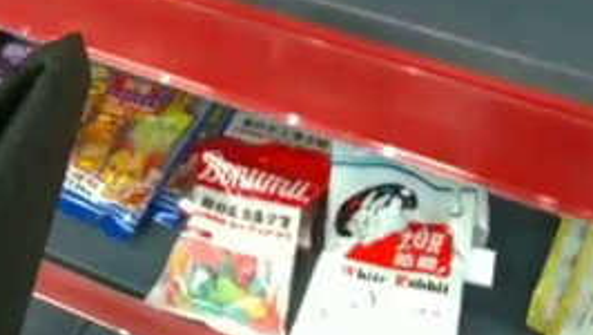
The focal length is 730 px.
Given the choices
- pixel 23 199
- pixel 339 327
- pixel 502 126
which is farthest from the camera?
pixel 339 327

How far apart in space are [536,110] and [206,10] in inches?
4.86

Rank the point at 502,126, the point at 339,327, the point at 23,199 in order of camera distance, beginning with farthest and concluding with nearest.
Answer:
the point at 339,327, the point at 502,126, the point at 23,199

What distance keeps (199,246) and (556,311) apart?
30.6 cm

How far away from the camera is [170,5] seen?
10.97 inches

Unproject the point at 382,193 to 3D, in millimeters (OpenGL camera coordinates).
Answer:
(76, -22, -648)

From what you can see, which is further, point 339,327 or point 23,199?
point 339,327

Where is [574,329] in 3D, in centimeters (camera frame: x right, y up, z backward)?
(22.3, -12.8, -60.2)

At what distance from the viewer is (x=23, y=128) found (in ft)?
0.336

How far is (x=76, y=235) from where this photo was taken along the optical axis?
69.9 cm

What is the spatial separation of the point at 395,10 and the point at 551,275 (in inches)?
17.48

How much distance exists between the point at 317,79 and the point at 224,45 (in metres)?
0.039

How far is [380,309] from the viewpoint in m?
0.624

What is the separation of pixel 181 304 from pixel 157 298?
0.94 inches

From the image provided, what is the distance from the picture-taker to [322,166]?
2.244ft

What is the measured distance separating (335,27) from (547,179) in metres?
0.090

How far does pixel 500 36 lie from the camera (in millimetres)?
254

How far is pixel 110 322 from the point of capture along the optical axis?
2.244 ft

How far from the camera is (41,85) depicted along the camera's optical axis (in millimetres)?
111

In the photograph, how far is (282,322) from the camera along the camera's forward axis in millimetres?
639

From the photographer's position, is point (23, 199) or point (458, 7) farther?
point (458, 7)

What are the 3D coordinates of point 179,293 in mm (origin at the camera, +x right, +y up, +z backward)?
(-99, -108, -660)
